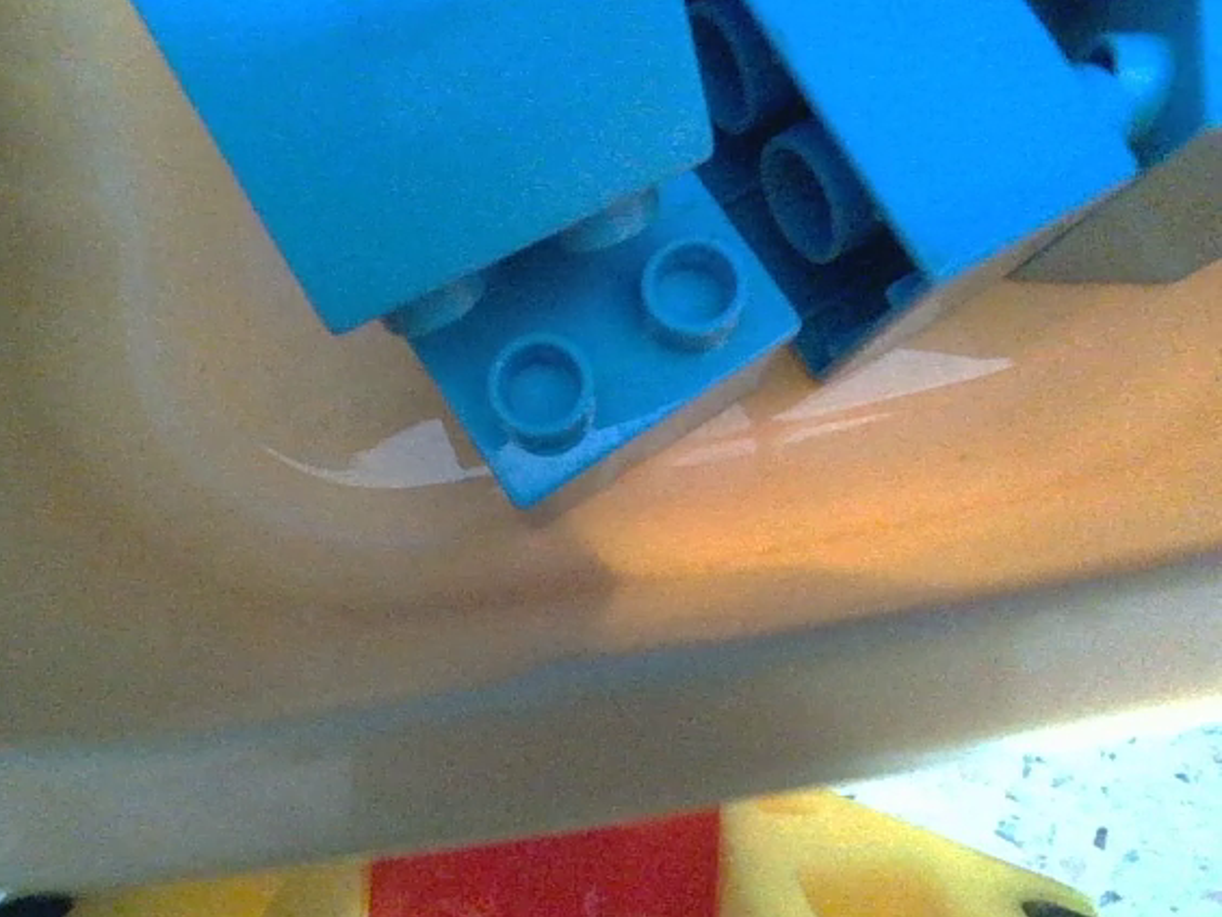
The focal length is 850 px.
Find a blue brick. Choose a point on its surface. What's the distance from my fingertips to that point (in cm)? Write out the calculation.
Where the fingertips would meet: at (540, 809), depth ≈ 9.3 cm
Blue brick: at (410, 131), depth ≈ 5.7 cm
Ahead = object depth − fingertip depth = 5.7 − 9.3 = -3.6 cm
Right of the fingertips ≈ -0.9 cm
Down from the fingertips ≈ -5.9 cm
Total distance = √(ahead² + right² + down²) = √((-3.6)² + (-0.9)² + (-5.9)²) = 7.0 cm
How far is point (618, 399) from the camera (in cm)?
7.6
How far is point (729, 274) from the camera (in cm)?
7.4
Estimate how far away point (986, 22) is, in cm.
6.7
